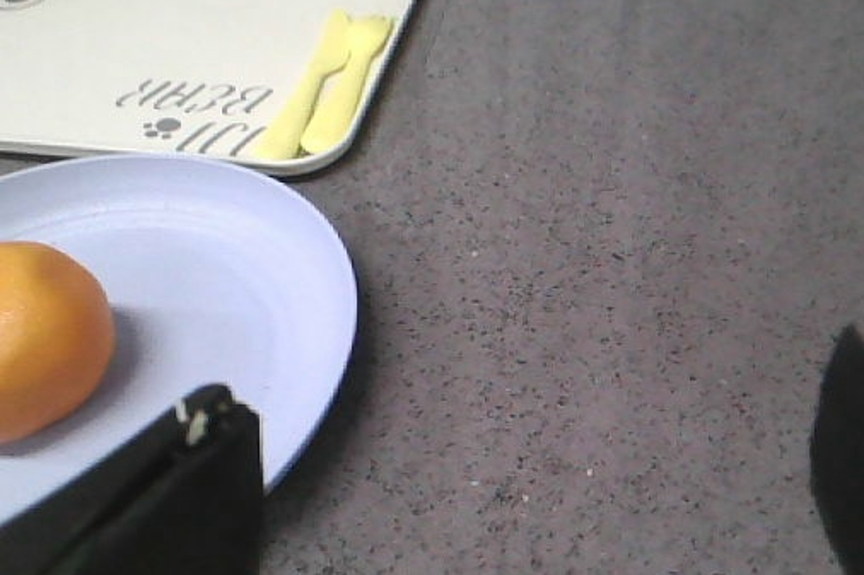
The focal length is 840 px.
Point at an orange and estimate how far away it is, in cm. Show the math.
Position in the image: (43, 316)
Edges: (44, 244), (44, 425)
Apparent span = 425 - 244 = 181 px
True span ≈ 6.7 cm
Depth = focal length * true span / apparent span = 840 * 6.7 / 181 = 31.1 cm
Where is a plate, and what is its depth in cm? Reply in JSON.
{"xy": [229, 278], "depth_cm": 37.8}
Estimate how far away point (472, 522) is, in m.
0.295
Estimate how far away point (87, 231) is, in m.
0.395
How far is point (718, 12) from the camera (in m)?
0.581
